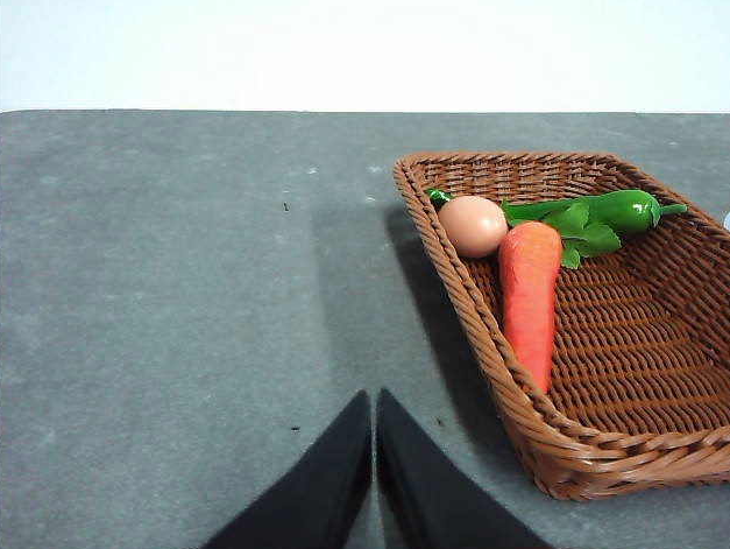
What's the distance to point (493, 224) from the camera position (m)? Just the number.
0.355
Please report the distance between the lens and point (292, 34). Measure in m. Just the number.
0.647
What distance is point (55, 293) from the camera at (m)? Just the number.
0.344
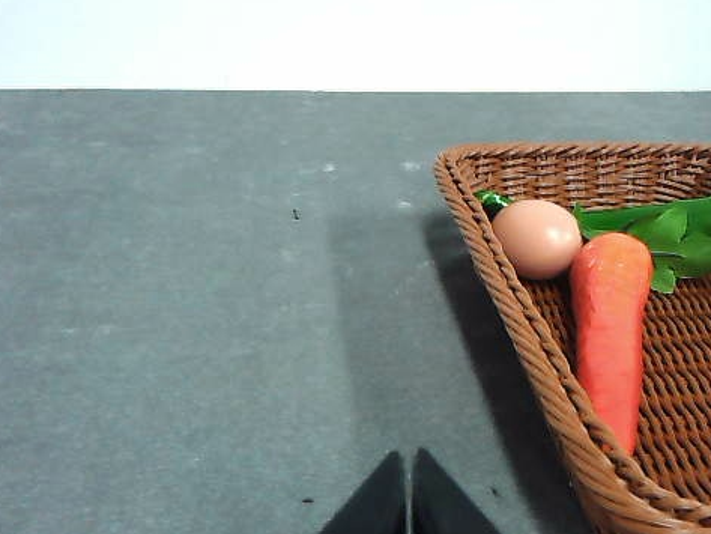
What's the distance to point (346, 381) from the camera position (m)? Just the number.
0.319
Please report the distance between the lens and point (3, 270). Measure in m. Just the number.
0.402
What distance is point (54, 531) from the camera at (m)? Just the number.
0.248
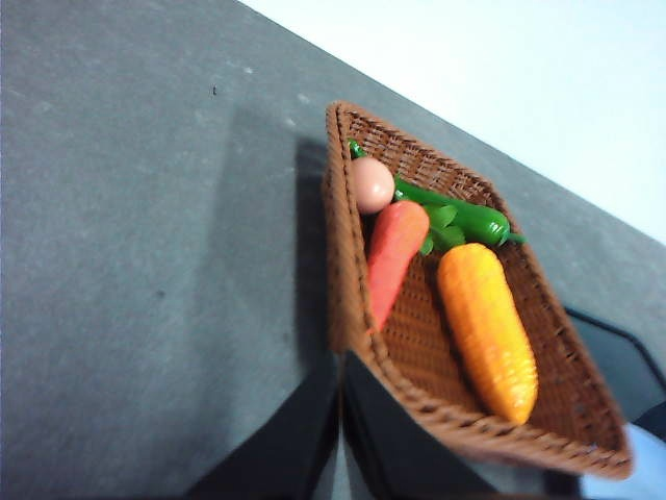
What's the distance to point (51, 141) from the camera position (m)? Just the number.
0.282
Please report the distance between the lens and point (565, 335). Measure in m. Just the number.
0.338
What distance is point (224, 132) from the camera at (m)? Just the number.
0.391
